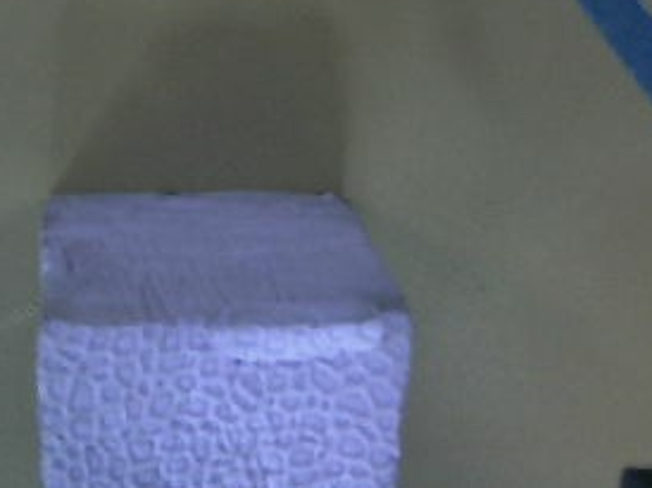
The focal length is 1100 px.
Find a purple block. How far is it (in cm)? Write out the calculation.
Pixel: (224, 336)
Opposite edges: (44, 433), (399, 428)
Size in pixels = √((399 − 44)² + (433 − 428)²) = 355 px
Real size ≈ 5.0 cm
Depth = focal length × real size ÷ size in pixels = 1100 × 5.0 ÷ 355 = 15.5 cm
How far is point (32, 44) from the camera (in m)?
0.209
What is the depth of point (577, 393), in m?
0.231
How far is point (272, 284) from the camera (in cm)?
16.8
